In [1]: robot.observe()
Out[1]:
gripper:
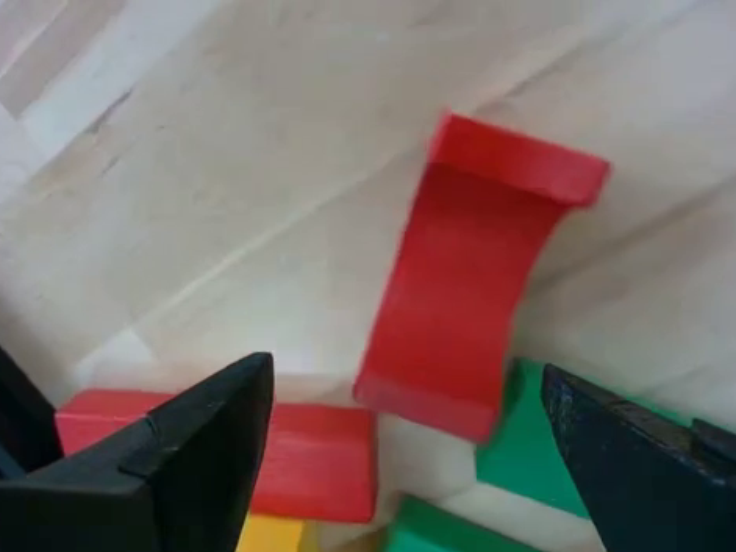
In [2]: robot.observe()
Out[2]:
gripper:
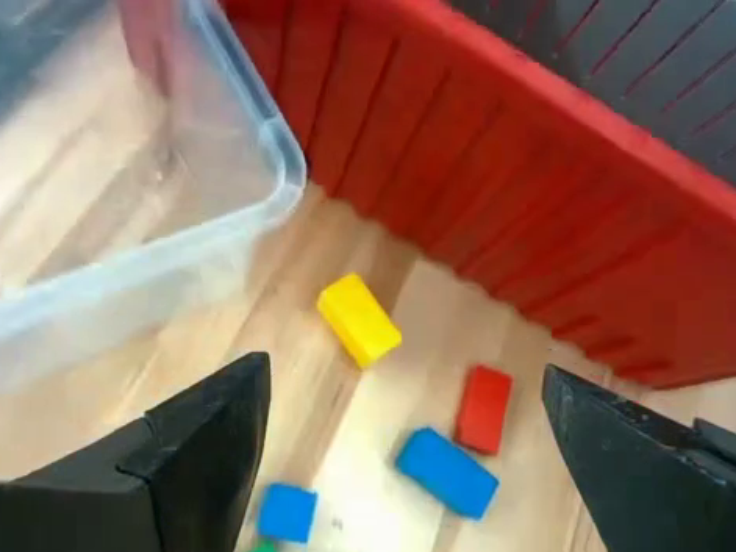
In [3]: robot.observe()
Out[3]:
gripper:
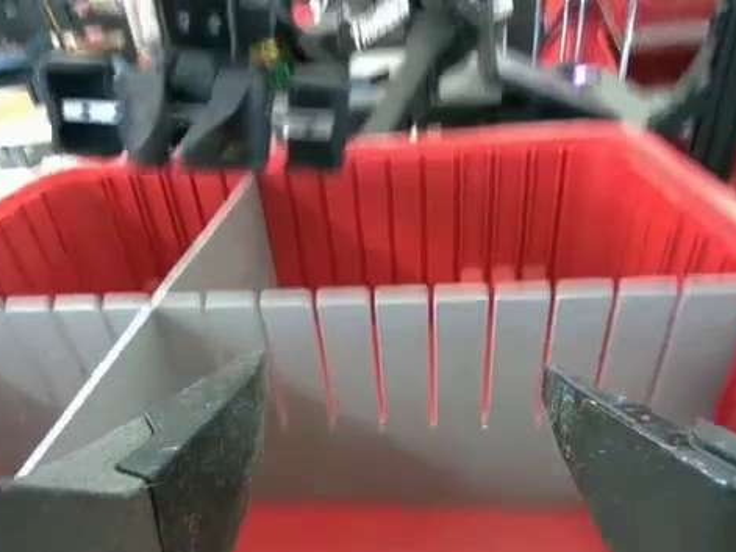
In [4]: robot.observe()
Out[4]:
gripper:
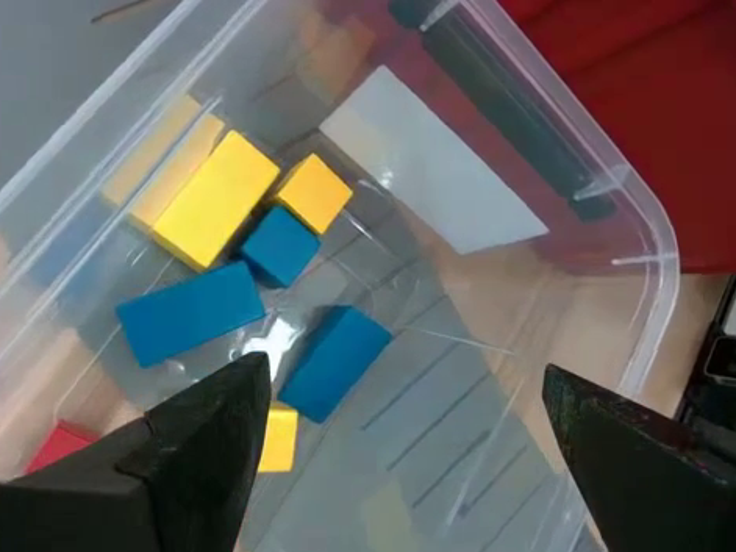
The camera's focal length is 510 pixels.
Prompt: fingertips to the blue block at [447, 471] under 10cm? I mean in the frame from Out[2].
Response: no

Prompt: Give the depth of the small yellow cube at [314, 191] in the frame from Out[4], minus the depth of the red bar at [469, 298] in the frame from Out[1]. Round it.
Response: 16cm

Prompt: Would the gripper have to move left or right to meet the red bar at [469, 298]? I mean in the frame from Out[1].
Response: right

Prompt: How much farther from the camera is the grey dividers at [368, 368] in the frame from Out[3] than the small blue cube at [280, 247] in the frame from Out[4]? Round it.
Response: 4cm

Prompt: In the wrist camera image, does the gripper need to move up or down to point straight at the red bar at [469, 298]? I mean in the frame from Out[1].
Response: up

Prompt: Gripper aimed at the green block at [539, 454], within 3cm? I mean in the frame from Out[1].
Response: no

